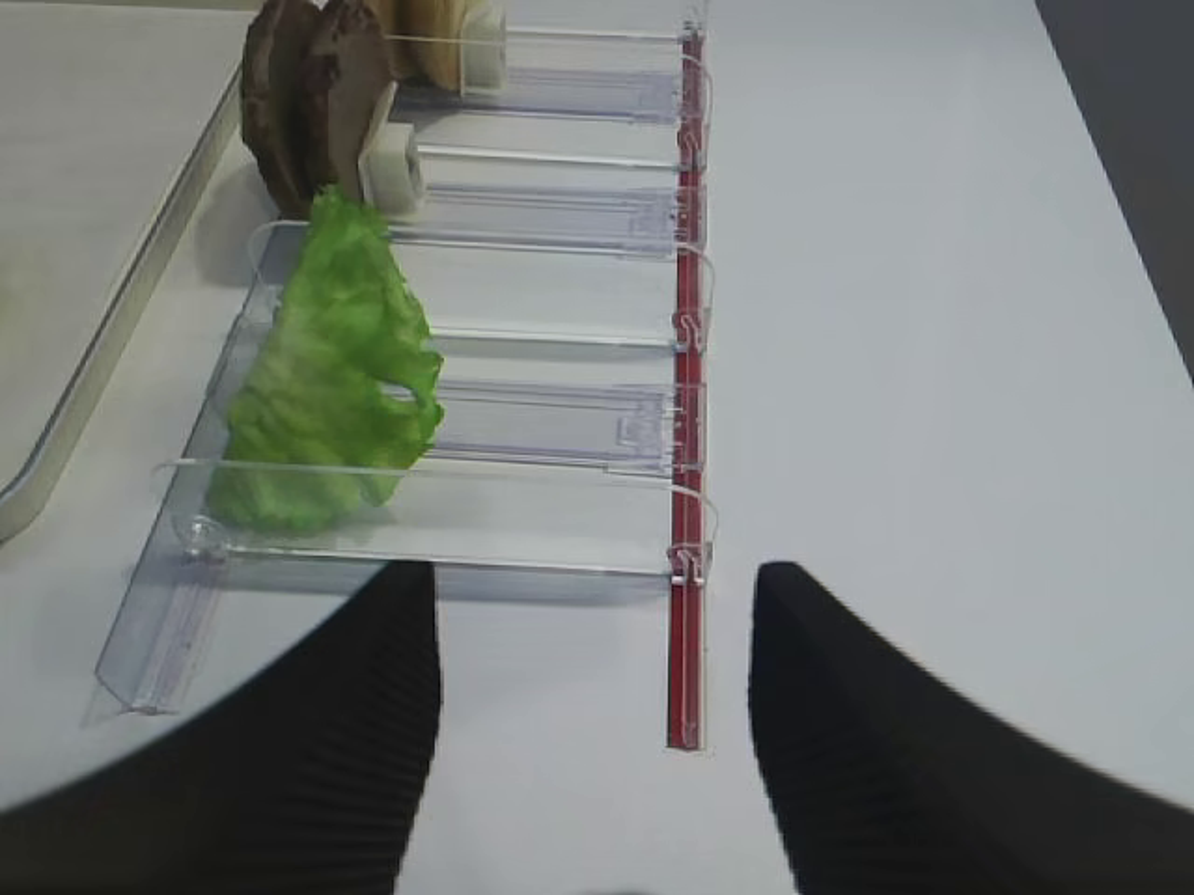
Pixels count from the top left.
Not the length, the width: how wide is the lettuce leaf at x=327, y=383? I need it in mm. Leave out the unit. 63
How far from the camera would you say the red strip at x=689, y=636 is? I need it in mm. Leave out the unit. 299
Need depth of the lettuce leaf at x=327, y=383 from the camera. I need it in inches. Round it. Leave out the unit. 11
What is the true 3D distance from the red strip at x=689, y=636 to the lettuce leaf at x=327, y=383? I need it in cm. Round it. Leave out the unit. 14
